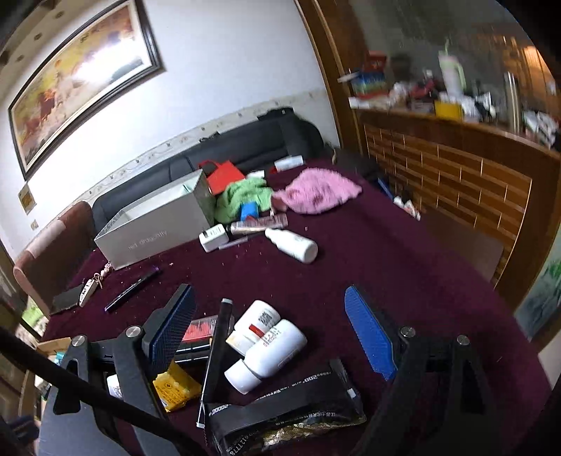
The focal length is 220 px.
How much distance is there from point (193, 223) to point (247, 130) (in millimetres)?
1123

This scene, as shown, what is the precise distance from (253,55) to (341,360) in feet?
5.639

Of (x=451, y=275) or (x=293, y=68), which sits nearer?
(x=451, y=275)

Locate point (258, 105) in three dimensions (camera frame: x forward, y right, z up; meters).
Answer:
(1.384, -0.078, 0.905)

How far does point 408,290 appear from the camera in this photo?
188mm

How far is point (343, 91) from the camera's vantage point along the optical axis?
1161mm

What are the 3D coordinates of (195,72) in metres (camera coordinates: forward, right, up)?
(1.159, -0.523, 1.119)

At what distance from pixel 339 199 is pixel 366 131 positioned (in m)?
0.920

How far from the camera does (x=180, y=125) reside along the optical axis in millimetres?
1328

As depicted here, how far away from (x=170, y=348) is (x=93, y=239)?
5.964 ft

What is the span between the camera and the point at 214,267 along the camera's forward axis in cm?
33.0

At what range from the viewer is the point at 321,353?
172mm

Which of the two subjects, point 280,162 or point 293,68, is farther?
point 293,68

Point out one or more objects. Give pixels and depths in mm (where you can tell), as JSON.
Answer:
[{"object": "black packet", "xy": [288, 417]}, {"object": "white spray bottle", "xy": [293, 242], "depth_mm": 282}, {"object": "wooden counter", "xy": [456, 168]}]

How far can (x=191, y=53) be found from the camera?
3.512ft

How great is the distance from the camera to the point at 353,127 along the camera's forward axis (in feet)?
3.784

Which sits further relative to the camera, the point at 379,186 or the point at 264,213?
the point at 379,186

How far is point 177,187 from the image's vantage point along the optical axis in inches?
20.59
